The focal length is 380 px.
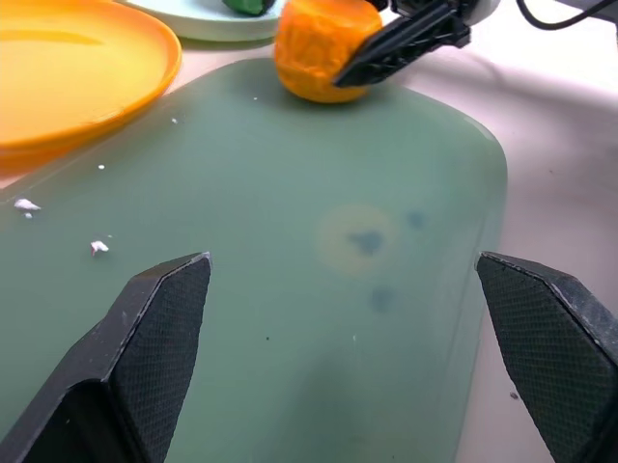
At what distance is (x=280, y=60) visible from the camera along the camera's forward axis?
9.44 inches

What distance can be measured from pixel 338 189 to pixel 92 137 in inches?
5.38

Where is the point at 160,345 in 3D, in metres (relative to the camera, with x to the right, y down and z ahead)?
(-0.028, 0.021, 0.070)

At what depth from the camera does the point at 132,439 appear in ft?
0.198

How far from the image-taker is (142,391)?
0.208 ft

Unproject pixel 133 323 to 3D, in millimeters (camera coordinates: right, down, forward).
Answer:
(-30, 15, 64)

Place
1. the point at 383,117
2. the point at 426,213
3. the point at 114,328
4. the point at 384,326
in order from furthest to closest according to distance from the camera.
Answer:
the point at 383,117 → the point at 426,213 → the point at 384,326 → the point at 114,328

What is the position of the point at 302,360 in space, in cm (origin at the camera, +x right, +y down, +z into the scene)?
(-0.2, 4.5, 13.4)

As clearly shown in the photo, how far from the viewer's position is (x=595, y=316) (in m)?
0.065

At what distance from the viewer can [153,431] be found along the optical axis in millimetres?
66

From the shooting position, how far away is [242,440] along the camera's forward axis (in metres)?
0.110

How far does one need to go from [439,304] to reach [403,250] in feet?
0.101

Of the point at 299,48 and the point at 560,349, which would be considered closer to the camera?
the point at 560,349

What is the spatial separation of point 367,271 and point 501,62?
0.304m

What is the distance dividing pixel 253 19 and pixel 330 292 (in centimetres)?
25.7

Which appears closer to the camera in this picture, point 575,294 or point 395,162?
point 575,294

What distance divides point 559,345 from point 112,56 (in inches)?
12.38

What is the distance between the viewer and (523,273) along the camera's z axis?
81mm

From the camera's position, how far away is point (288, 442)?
4.48 inches

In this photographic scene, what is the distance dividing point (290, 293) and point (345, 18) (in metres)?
0.165

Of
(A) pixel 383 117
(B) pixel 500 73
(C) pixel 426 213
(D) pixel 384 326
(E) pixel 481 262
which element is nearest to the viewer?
(E) pixel 481 262

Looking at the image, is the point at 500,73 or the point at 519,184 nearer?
the point at 519,184

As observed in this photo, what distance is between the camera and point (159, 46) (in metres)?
0.268
